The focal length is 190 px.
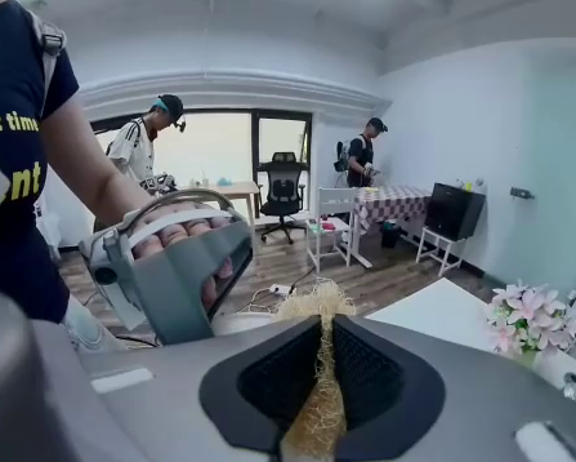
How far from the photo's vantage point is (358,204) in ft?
5.468

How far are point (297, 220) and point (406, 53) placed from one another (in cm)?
309.0

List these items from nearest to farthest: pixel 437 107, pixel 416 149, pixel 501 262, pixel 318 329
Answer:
pixel 318 329 < pixel 501 262 < pixel 437 107 < pixel 416 149

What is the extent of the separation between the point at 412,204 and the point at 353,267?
3.044 ft

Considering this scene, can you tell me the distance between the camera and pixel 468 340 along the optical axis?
1.015 ft

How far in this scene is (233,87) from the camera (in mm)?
2217

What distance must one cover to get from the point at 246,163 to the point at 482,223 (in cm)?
321.3

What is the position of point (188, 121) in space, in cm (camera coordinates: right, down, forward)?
(-148.3, -151.4, 250.8)

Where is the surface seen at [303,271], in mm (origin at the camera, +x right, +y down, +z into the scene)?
(152, 420, 1987)

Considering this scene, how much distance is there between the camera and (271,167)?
9.108ft

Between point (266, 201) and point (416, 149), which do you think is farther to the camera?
point (266, 201)

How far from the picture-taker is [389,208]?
5.421 feet

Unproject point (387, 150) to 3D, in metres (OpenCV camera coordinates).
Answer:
(1.511, -1.272, 2.602)

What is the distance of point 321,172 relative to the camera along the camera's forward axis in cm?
301.0

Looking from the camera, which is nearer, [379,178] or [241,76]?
[241,76]

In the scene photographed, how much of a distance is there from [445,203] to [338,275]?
1309 millimetres

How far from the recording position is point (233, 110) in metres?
2.593

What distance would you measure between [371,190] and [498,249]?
149.2 cm

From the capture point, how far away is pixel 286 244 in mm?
2560

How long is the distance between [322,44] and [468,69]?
2.040 meters

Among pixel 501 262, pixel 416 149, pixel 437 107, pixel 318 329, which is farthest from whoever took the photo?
pixel 416 149

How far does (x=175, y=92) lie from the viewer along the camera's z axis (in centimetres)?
208.1

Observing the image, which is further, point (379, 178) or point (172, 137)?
point (379, 178)
